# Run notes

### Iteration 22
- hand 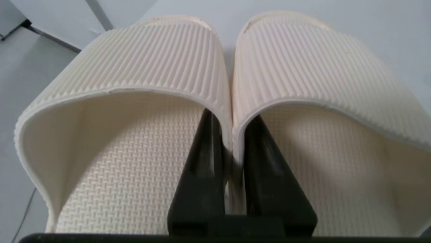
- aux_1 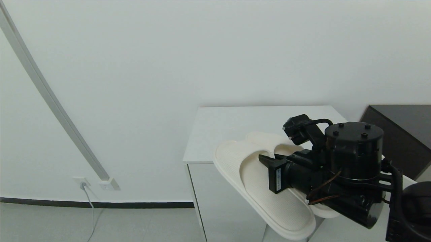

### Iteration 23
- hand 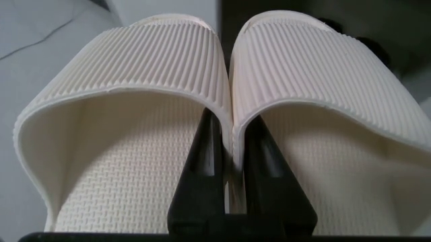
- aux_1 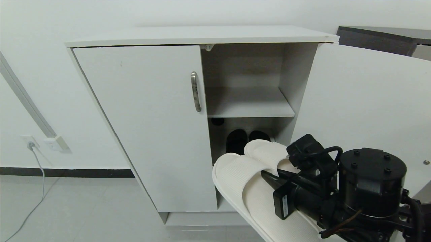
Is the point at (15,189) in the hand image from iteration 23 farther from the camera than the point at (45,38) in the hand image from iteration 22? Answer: No
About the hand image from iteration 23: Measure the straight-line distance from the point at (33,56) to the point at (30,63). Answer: 0.05 metres
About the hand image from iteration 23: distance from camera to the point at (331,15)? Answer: 0.50 metres
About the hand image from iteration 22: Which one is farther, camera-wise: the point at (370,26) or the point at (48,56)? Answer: The point at (48,56)
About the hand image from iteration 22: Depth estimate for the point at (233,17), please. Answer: 0.28 metres
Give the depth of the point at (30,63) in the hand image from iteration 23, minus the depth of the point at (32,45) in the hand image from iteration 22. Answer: -0.60 metres
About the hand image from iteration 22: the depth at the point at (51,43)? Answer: 1.65 metres
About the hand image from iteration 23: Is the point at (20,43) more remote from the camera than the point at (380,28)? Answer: Yes
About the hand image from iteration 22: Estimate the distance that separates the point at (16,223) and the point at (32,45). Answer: 1.28 metres
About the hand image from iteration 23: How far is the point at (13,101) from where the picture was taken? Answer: 0.97 metres
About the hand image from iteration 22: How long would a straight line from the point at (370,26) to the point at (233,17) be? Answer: 0.16 metres
